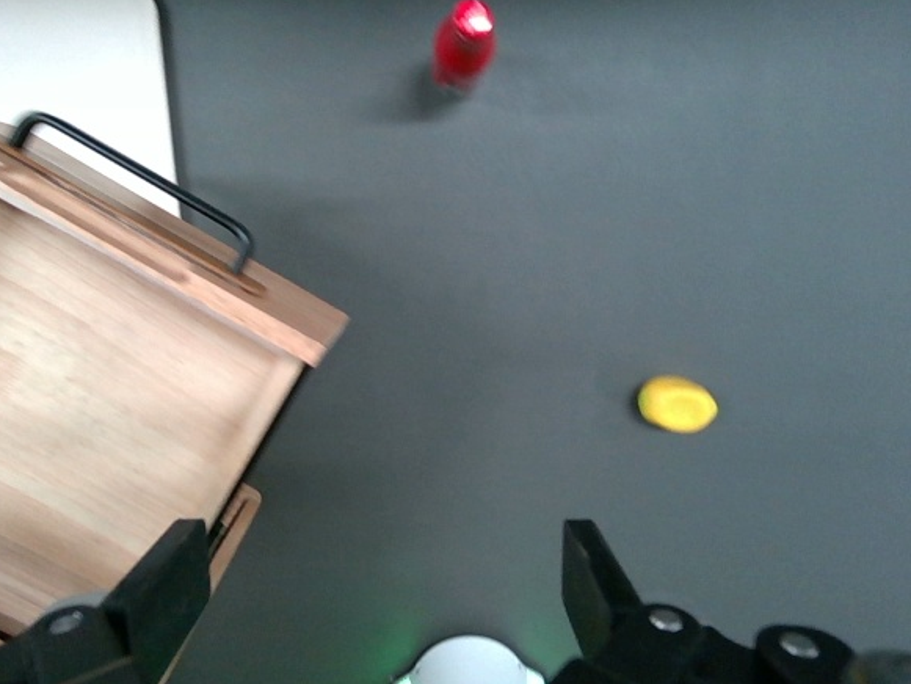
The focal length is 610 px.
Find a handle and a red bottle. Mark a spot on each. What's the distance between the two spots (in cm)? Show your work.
Handle: pixel (38, 118), depth ~ 37.7 cm
Red bottle: pixel (466, 36), depth ~ 45.4 cm
Offset across the image ~ 28.9 cm
Depth offset = 45.4 - 37.7 = 7.7 cm
Distance = sqrt(offset across the image**2 + depth offset**2) = sqrt(28.9**2 + 7.7**2) = 29.9 cm
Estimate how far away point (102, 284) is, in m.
0.458
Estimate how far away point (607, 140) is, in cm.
64.1
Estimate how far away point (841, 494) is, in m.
0.721
